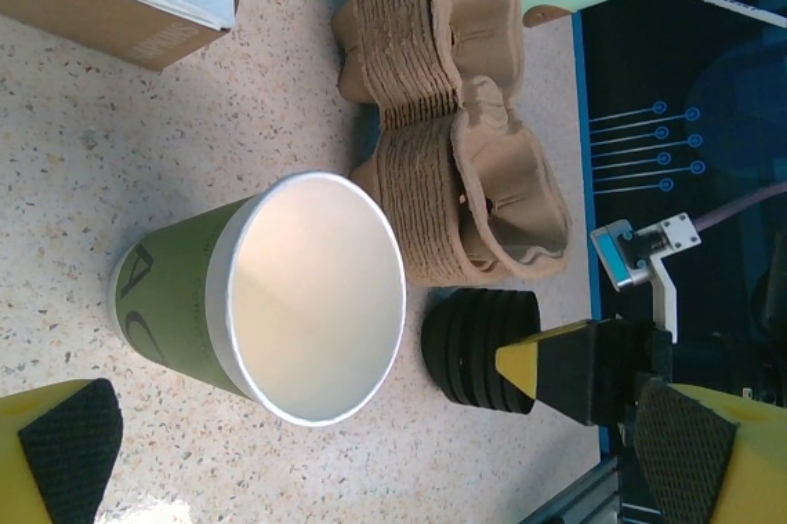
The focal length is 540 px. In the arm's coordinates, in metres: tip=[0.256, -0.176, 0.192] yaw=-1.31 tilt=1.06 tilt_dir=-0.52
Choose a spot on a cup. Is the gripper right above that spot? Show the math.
Cup: pixel (267, 297)
Spot straight below the gripper: (10, 357)
Offset right in the picture ≈ 0.083 m
Offset up in the picture ≈ 0.025 m
Picture right, in the arm's axes = (cos(yaw), sin(yaw)) = (cos(-1.31), sin(-1.31)) = (0.258, -0.966)
Picture up, in the arm's axes = (-sin(yaw), cos(yaw)) = (0.966, 0.258)
Move = offset right × picture right + offset up × picture up = 0.083 × (0.258, -0.966) + 0.025 × (0.966, 0.258) = (0.046, -0.074) m
New position = tip + move = (0.256, -0.176) + (0.046, -0.074) = (0.302, -0.250) m
Distance to move = √(0.046² + (-0.074)²) = 0.087 m
Lined up (within 0.02 m)? 0.087 ≥ 0.02, so no
